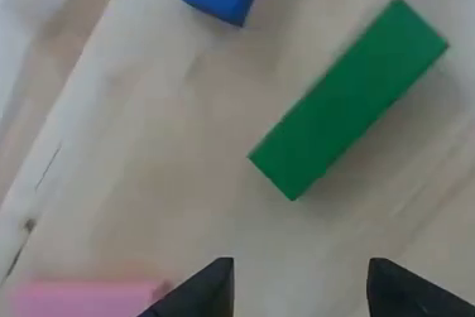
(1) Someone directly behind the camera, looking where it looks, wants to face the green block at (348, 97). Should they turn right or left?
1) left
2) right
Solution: 2)
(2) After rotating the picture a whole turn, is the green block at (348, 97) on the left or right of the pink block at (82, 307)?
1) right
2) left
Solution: 1)
